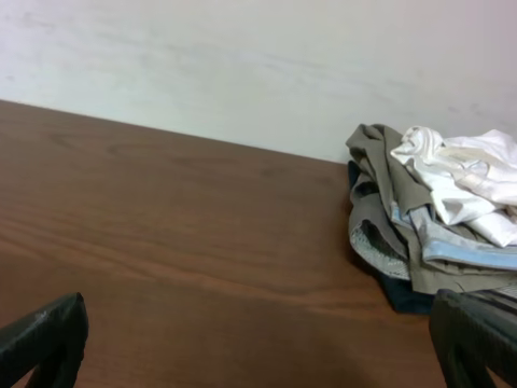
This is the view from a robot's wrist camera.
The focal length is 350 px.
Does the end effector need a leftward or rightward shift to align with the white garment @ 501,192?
Right.

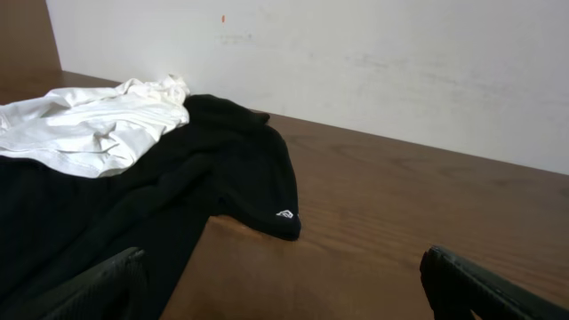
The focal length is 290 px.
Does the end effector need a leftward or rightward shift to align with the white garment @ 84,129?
Left.

